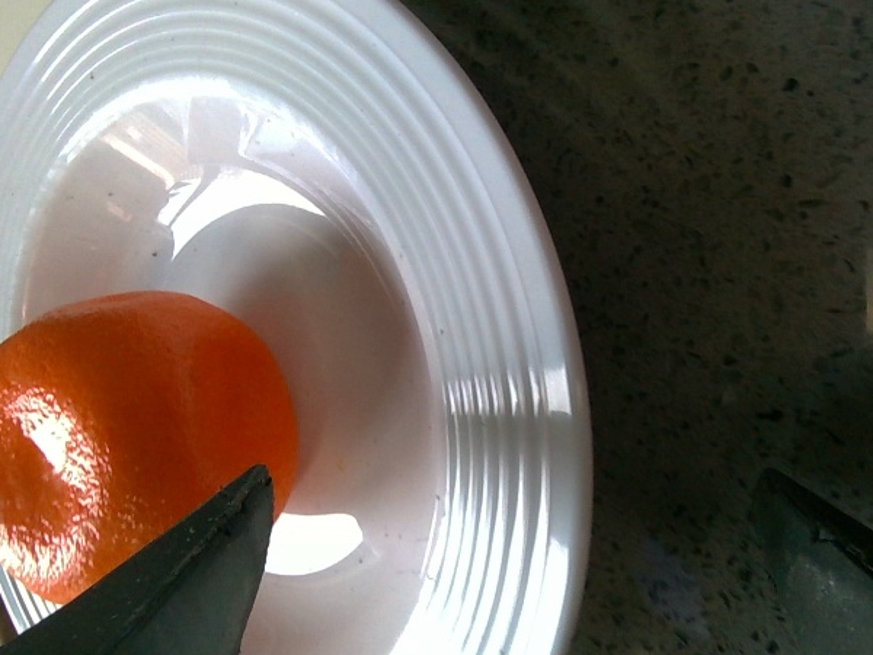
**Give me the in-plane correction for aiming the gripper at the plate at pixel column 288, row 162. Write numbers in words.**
left two inches, then up two inches

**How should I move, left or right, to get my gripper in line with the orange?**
left

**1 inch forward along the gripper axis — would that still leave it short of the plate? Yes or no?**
yes

